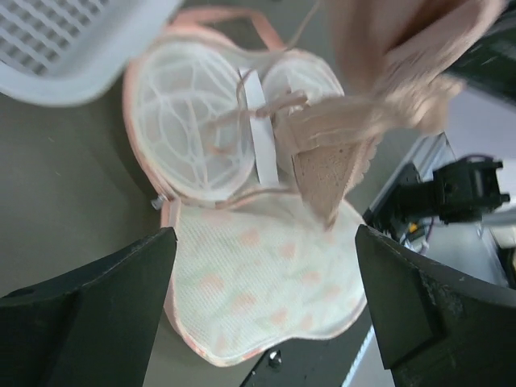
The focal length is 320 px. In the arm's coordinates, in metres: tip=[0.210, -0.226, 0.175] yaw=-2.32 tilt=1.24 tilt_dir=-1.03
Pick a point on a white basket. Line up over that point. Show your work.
White basket: pixel (65, 48)
Where the gripper would land: (150, 255)
Offset right in the picture: about -0.090 m
Offset up in the picture: about 0.164 m
Picture right, in the arm's axes = (cos(yaw), sin(yaw)) = (cos(-2.32), sin(-2.32)) = (-0.681, -0.732)
Picture up, in the arm's axes = (-sin(yaw), cos(yaw)) = (0.732, -0.681)
Move = offset right * picture right + offset up * picture up = -0.090 * (-0.681, -0.732) + 0.164 * (0.732, -0.681) = (0.181, -0.046) m
Goal = tip + move = (0.210, -0.226) + (0.181, -0.046) = (0.391, -0.272) m
Length of the move = sqrt(0.181^2 + (-0.046)^2) = 0.187 m
Lined up before the move (within 0.02 m)? 0.187 >= 0.02, so no
